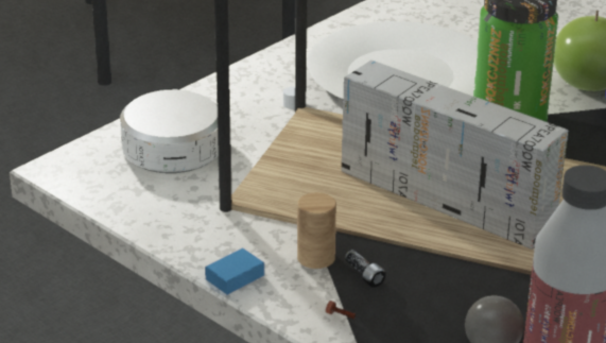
From the viewpoint of this photo, pixel (x=152, y=85) is 2.939 m away.
The range from the camera to the can at (x=170, y=131) is 1.174 m.
Going straight from pixel (x=407, y=220) to the jar at (x=517, y=46) covers 0.176 m.
